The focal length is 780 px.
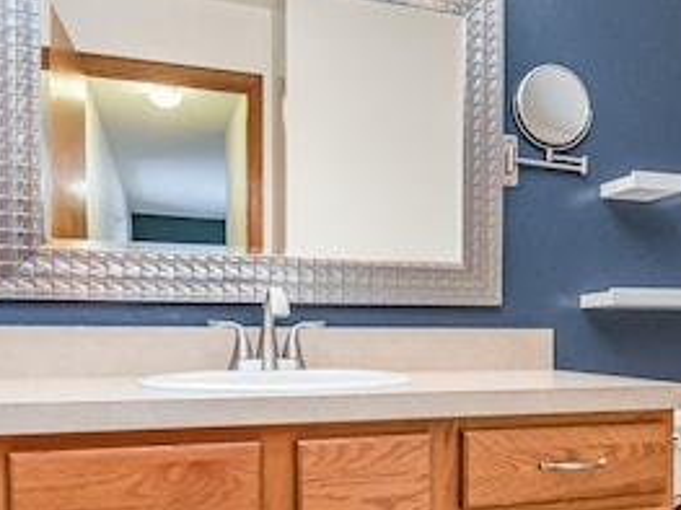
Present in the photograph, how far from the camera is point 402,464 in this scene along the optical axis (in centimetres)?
121

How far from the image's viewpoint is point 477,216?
1857 mm

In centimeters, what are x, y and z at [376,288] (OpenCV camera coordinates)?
(9, 8, 178)

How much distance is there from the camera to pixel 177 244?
1.70m

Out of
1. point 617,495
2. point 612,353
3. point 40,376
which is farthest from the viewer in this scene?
point 612,353

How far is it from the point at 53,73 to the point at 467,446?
3.66ft

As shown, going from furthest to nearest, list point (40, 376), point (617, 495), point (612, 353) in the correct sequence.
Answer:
point (612, 353)
point (40, 376)
point (617, 495)

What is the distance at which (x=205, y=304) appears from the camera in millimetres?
1697

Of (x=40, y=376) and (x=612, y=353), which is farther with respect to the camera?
(x=612, y=353)

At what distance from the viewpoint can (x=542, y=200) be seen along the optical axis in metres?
1.92

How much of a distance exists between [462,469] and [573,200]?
3.11ft

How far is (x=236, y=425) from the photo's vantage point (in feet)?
3.74

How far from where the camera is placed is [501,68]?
1894mm

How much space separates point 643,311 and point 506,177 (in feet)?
1.73

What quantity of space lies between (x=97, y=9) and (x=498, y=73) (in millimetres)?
894

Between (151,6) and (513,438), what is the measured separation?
45.8 inches

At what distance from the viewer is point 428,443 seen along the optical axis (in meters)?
1.23

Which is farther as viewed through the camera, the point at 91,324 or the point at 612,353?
the point at 612,353

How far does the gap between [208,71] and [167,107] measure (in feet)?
0.39

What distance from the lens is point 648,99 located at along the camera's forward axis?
203cm

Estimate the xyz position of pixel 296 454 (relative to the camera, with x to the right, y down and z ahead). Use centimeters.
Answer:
(-6, 31, 118)

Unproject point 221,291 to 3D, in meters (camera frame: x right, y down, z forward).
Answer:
(-0.25, 0.08, 1.70)

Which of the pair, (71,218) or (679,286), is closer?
(71,218)
